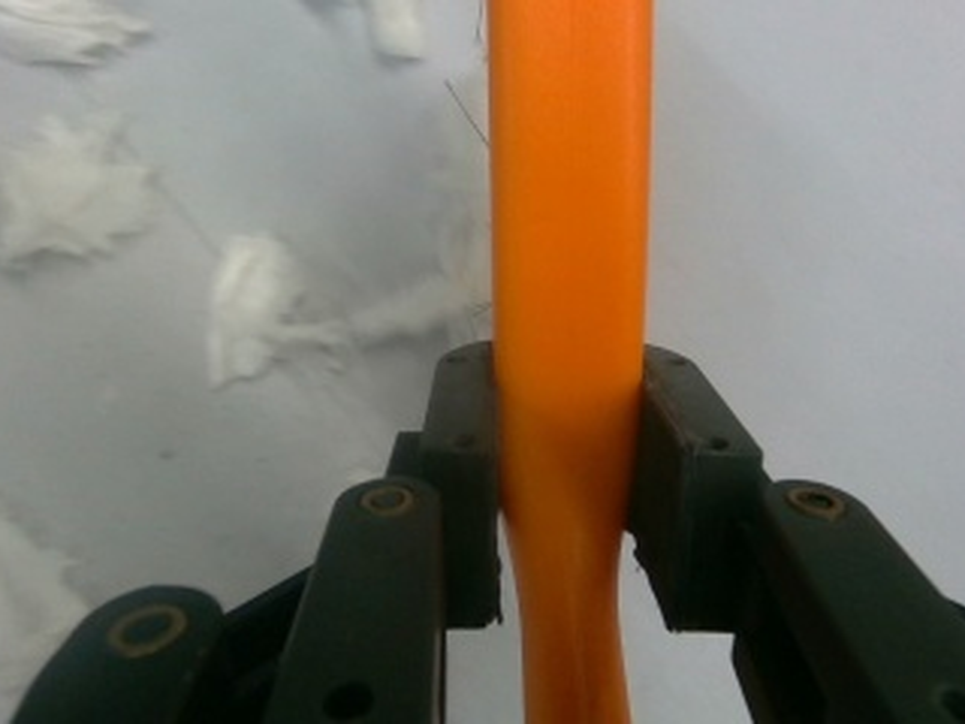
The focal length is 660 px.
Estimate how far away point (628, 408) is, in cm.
9.3
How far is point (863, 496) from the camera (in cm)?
20.4
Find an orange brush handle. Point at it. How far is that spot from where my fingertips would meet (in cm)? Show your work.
Where the fingertips would meet: pixel (553, 411), depth ~ 11.2 cm
Orange brush handle: pixel (568, 43), depth ~ 8.0 cm
Forward = object depth - fingertip depth = 8.0 - 11.2 = -3.2 cm
Right of the fingertips ~ -0.1 cm
Down from the fingertips ~ -4.8 cm
Straight-line distance = sqrt(forward**2 + right**2 + down**2) = sqrt((-3.2)**2 + (-0.1)**2 + (-4.8)**2) = 5.8 cm
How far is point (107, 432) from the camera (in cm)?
18.5
